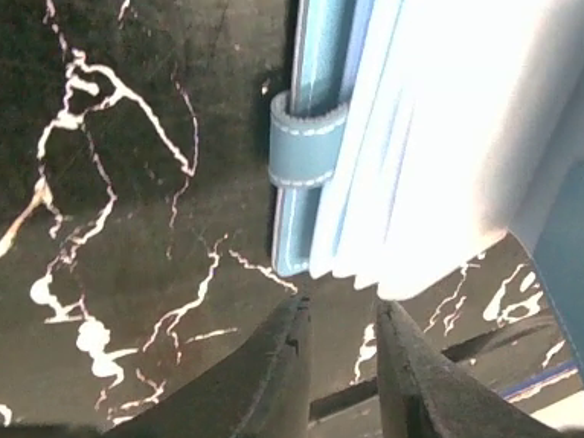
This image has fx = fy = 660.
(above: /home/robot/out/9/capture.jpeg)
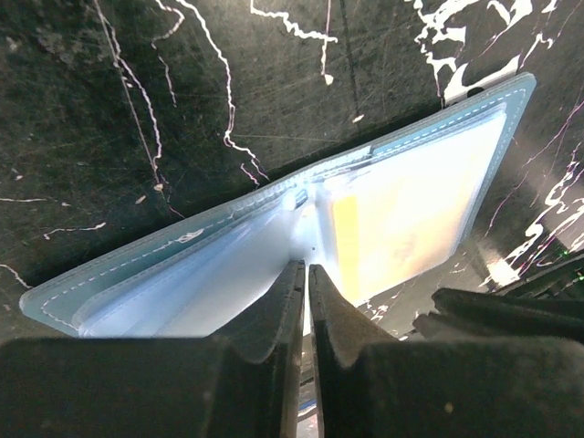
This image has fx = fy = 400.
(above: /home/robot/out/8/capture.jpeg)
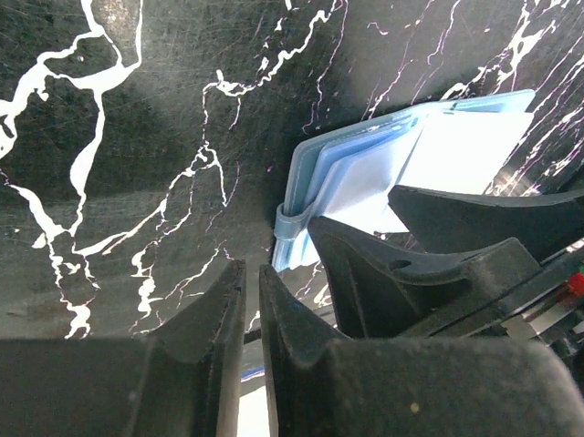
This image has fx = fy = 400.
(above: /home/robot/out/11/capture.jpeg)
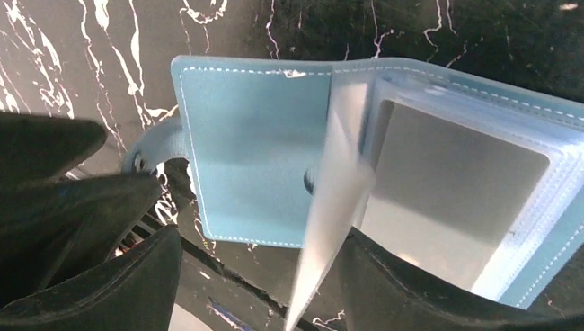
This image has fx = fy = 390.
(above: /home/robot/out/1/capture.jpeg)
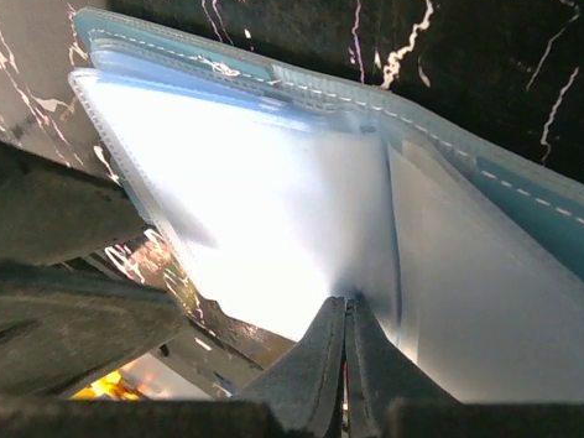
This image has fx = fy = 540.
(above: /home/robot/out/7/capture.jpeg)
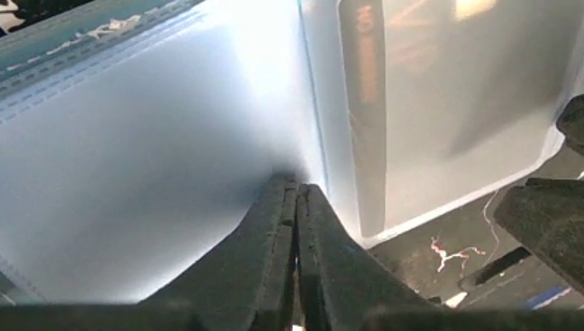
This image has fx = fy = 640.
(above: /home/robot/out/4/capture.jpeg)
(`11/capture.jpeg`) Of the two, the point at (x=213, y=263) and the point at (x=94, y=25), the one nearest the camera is the point at (x=94, y=25).
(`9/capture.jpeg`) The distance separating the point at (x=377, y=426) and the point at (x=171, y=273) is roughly 7 inches.
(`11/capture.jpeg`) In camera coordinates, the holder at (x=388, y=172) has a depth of 9 inches.
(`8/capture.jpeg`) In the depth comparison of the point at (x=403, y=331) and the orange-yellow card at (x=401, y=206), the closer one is the orange-yellow card at (x=401, y=206).
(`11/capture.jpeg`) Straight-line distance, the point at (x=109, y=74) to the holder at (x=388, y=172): 6 inches.
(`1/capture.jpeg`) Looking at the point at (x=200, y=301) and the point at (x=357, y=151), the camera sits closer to the point at (x=357, y=151).
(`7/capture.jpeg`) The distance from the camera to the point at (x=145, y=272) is 11 inches.
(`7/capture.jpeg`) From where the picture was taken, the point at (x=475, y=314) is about 4 inches away.
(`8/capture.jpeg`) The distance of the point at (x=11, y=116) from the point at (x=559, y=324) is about 8 inches.
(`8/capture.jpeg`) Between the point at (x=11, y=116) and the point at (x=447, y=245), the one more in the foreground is the point at (x=11, y=116).
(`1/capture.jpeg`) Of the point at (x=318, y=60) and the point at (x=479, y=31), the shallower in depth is the point at (x=479, y=31).
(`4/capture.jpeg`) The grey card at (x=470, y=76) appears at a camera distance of 5 inches.
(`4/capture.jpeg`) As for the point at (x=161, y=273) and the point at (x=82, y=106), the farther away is the point at (x=161, y=273).
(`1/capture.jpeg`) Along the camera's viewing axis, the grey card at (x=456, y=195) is 6 inches out.
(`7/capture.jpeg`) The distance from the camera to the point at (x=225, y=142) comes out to 5 inches.
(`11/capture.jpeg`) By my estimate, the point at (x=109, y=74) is 4 inches from the camera.
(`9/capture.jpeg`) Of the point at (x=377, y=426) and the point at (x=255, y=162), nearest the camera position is the point at (x=255, y=162).
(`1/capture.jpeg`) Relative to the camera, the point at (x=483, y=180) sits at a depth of 5 inches.
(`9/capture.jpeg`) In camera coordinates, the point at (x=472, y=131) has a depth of 7 inches.
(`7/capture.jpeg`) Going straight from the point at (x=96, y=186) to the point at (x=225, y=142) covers 3 inches.
